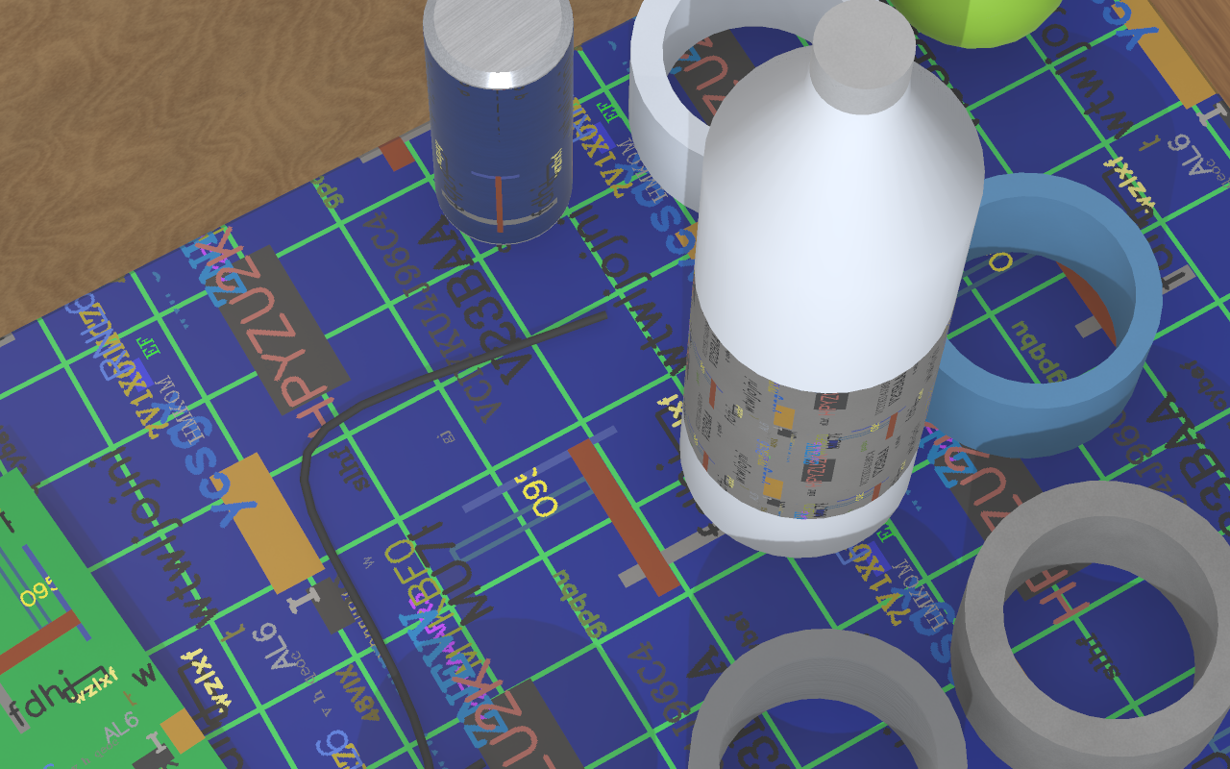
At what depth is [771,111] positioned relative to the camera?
1028 millimetres

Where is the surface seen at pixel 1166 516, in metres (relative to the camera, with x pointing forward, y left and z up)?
(1.214, -0.197, -0.047)

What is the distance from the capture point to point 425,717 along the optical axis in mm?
1231

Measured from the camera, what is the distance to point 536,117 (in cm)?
121.4

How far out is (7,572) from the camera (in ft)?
4.049

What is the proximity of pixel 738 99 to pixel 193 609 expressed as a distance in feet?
1.051

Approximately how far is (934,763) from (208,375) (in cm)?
31.3

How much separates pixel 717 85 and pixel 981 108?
10.4 cm

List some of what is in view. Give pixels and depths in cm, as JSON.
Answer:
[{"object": "can", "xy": [501, 113], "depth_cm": 120.3}, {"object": "bottle", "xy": [824, 284], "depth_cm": 104.2}]

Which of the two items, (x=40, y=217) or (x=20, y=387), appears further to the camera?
(x=40, y=217)

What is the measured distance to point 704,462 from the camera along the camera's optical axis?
122.3 cm

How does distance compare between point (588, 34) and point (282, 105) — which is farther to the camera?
point (588, 34)

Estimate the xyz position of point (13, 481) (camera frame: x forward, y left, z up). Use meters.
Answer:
(1.248, 0.221, -0.035)

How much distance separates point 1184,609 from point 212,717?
356mm

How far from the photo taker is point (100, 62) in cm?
174.9

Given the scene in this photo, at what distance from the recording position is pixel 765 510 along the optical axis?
4.002 feet

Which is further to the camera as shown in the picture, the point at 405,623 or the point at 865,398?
the point at 405,623

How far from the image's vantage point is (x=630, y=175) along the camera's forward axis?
1319 millimetres
